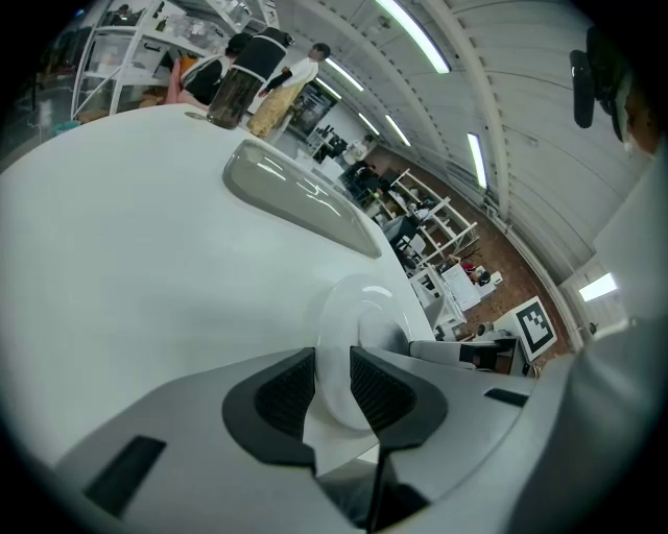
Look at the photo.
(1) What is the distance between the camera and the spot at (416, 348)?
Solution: Approximately 16 centimeters.
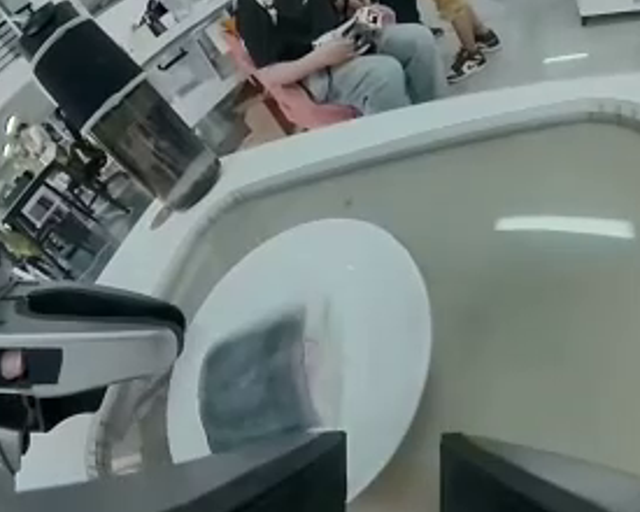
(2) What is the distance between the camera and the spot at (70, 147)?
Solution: Approximately 348 centimeters.
